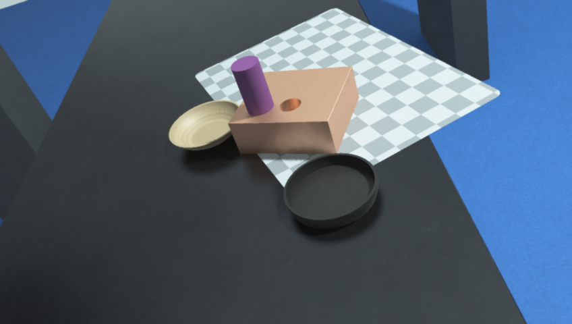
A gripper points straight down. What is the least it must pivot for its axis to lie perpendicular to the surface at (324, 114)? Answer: 0°.
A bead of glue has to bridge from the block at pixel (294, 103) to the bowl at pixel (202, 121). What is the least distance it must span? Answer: 1.1 cm.
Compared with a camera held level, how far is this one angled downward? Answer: 37°.
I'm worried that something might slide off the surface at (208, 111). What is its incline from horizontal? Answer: 47°.
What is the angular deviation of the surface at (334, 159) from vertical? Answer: 9°.
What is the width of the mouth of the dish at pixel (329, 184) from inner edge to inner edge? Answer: 10.4 cm.
